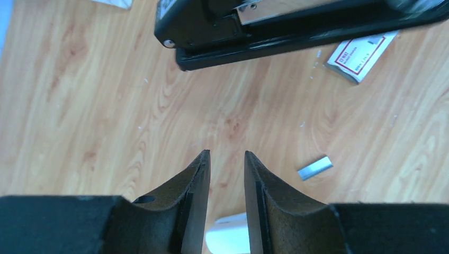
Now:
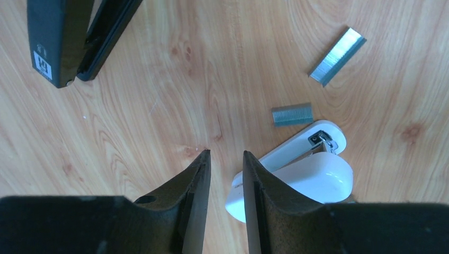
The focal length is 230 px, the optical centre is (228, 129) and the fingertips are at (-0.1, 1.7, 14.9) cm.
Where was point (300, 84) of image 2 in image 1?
[290, 174]
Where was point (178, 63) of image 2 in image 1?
[227, 128]
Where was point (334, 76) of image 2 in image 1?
[310, 178]
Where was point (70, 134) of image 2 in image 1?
[117, 133]
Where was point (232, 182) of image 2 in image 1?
[216, 221]
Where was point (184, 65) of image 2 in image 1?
[229, 131]
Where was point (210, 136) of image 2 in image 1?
[218, 181]
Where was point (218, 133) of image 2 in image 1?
[225, 182]
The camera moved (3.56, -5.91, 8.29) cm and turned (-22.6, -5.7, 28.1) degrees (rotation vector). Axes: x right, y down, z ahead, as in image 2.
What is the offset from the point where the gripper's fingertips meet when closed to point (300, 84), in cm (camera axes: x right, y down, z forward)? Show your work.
Match in image 1: (290, 174)
Lens distortion: small
With the camera's turn undone = (290, 174) rotated by (22.6, 5.7, -28.1) degrees = (309, 43)
Shift in y = 43 - 84 = -41 px
Pixels from centre = 43 - 129 = -86 px
Depth = (focal length × move down - pixels from centre × move ahead) / shift = (230 × (-5.91) - (-86) × 8.29) / (-41) = (-1359.3 - (-712.94)) / (-41) = -646.36 / (-41) = 15.8 cm
Right of the camera = (x - centre x) × depth / focal length = (300 - 228) × 15.8 / 230 = 4.9 cm
Down from the camera = (y - centre y) × depth / focal length = (84 - 129) × 15.8 / 230 = -3.1 cm
From the fingertips = (right, down, depth) - fingertips = (4.9, -3.1, 15.8) - (-0.1, 1.7, 14.9) = (5.0, -4.8, 0.9) cm
If I closed now, would that point be between the fingertips? no
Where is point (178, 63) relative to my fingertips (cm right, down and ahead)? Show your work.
Match in image 1: (227, 128)
Lens distortion: small
With the camera's turn undone = (227, 128) rotated by (22.6, 5.7, -28.1) degrees = (226, 31)
Shift in x = 226 - 178 = 48 px
Pixels from centre = 226 - 228 = -2 px
Depth = (focal length × move right - pixels from centre × move ahead) / shift = (230 × 3.56 - (-2) × 8.29) / 48 = (818.8 - (-16.58)) / 48 = 835.38 / 48 = 17.4 cm
Right of the camera = (x - centre x) × depth / focal length = (178 - 228) × 17.4 / 230 = -3.8 cm
Down from the camera = (y - centre y) × depth / focal length = (63 - 129) × 17.4 / 230 = -5.0 cm
From the fingertips = (right, down, depth) - fingertips = (-3.8, -5.0, 17.4) - (-0.1, 1.7, 14.9) = (-3.7, -6.7, 2.5) cm
If I closed now, would that point be between the fingertips? no
